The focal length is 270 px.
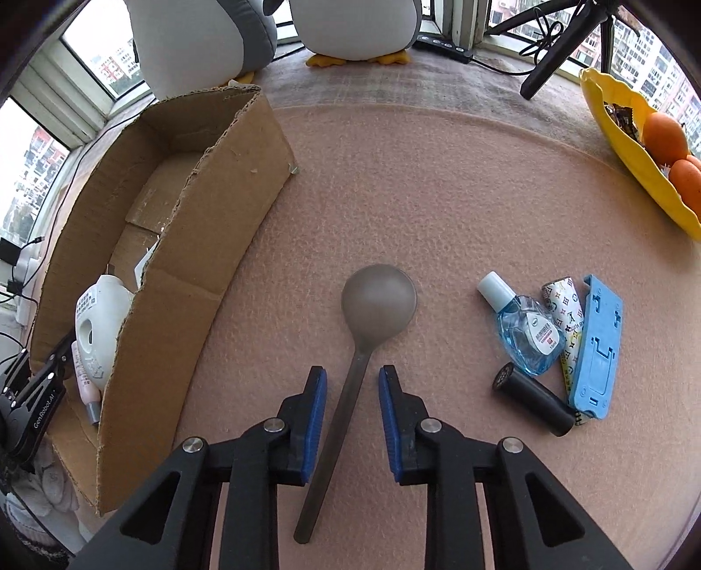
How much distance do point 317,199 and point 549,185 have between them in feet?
0.52

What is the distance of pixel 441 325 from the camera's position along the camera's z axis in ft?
0.42

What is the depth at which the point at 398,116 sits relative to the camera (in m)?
0.16

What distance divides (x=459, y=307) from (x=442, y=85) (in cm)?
20.3

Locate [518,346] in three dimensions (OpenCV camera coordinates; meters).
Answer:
(0.078, 0.020, 0.109)

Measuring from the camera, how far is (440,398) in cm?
12.1

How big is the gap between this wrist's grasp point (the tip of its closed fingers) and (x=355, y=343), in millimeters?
18

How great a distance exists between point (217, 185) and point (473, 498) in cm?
14.4

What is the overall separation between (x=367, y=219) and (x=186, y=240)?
0.313 feet

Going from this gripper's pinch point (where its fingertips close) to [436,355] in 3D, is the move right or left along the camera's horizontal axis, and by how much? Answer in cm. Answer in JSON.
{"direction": "right", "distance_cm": 4.0}

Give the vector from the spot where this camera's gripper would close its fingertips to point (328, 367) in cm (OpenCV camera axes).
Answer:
(-1.3, -0.5, 0.2)

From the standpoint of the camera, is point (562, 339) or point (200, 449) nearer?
point (200, 449)

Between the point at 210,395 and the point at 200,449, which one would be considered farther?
the point at 210,395

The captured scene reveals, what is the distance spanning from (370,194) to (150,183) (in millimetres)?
205

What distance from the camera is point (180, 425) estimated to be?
0.437ft

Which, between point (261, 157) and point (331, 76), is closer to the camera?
point (261, 157)

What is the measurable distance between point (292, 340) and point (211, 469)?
0.08m

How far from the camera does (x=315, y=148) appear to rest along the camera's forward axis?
16.5 cm

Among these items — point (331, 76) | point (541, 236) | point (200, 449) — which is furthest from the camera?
point (331, 76)

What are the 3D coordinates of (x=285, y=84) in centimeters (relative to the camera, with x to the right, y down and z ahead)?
(-6.6, -21.8, 19.7)

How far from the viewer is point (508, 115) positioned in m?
0.16

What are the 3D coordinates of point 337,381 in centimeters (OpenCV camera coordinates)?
(-0.7, 3.8, 12.9)

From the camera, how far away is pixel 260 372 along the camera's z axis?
5.33 inches

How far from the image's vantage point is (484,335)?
0.12 metres

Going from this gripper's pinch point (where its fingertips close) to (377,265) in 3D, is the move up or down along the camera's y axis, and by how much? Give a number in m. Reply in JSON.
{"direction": "up", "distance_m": 0.057}

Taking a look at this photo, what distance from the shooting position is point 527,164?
143mm

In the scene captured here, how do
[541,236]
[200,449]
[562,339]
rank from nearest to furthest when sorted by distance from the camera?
[200,449] → [562,339] → [541,236]
